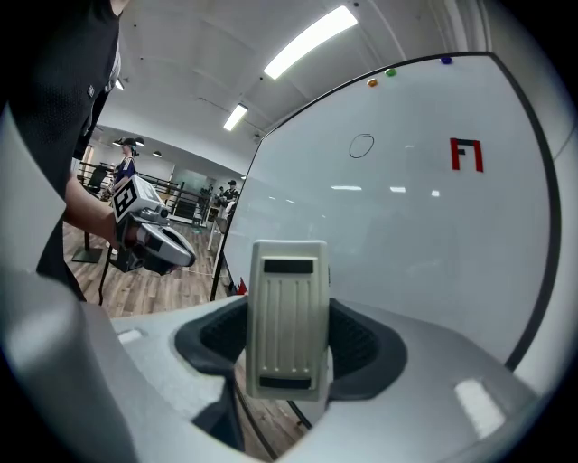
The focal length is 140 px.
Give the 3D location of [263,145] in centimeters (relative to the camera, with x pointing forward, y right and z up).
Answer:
(83.2, -17.9, 58.6)

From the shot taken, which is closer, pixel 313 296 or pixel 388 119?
pixel 313 296

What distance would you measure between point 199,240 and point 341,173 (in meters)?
3.748

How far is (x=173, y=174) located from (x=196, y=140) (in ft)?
5.473

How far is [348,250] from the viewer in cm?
21.6

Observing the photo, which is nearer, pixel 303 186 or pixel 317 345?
pixel 317 345

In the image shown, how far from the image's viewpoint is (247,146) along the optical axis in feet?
13.980

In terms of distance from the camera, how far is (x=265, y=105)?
2607mm

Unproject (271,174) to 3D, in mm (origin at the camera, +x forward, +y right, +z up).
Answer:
(562, -79, 247)

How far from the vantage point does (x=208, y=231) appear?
4.231 m

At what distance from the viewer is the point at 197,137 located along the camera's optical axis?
333.6 cm

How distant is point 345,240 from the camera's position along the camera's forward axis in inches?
8.87

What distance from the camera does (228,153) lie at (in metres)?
4.050

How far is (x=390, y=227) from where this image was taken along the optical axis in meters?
0.170

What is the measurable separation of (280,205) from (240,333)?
1.256 feet

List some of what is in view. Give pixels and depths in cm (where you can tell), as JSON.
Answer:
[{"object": "glyph", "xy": [465, 155]}, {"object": "circle", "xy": [361, 146], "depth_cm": 23.5}]

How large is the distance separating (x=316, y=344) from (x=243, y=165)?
207.36 inches

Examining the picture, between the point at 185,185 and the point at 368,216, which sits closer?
the point at 368,216
